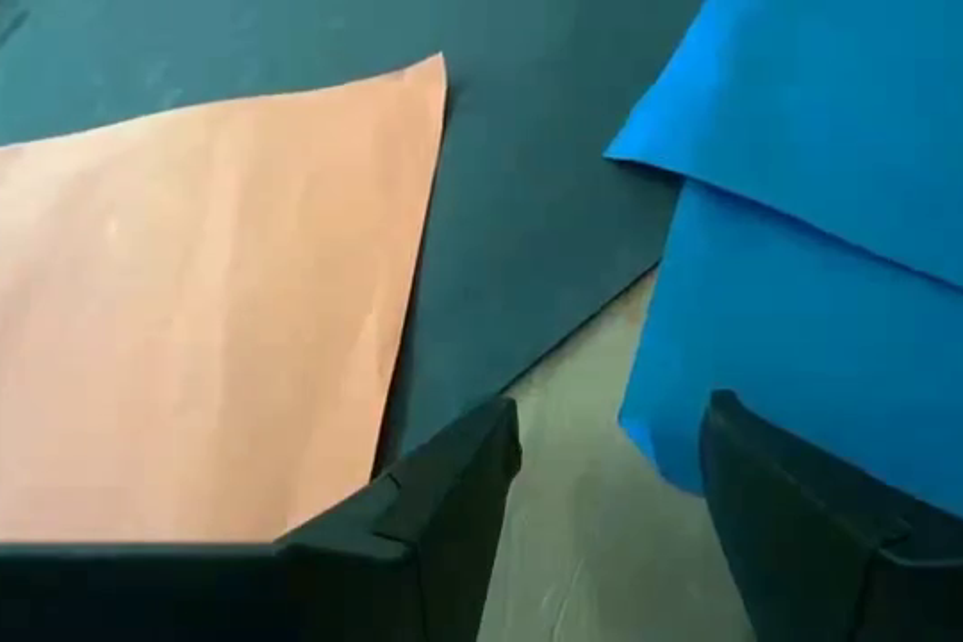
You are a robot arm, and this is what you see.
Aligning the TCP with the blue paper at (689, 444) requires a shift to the right.
